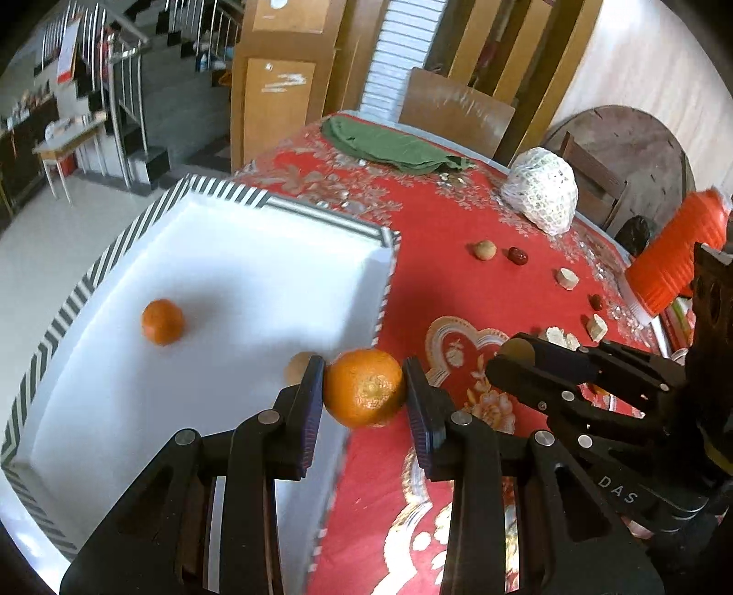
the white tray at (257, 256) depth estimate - 23 cm.
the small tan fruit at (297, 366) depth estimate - 16 cm.
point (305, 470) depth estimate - 7 cm.
